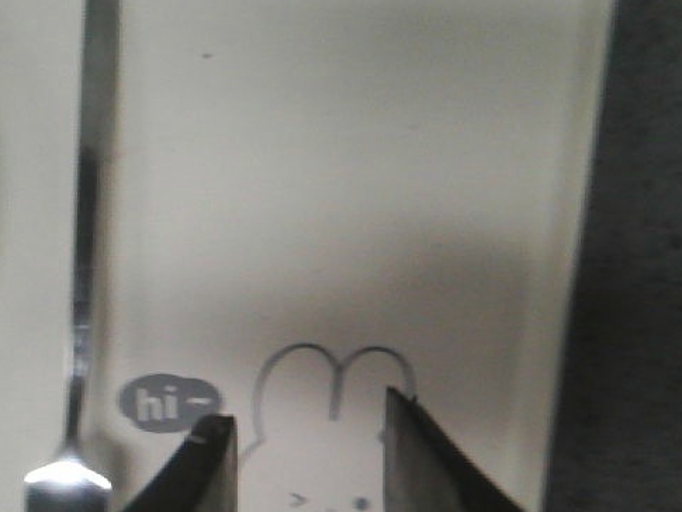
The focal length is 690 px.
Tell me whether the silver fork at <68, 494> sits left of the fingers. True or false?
true
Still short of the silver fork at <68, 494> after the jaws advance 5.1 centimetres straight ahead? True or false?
true
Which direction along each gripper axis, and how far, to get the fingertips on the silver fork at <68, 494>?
7.2 centimetres left; 6.1 centimetres down; 7.0 centimetres forward
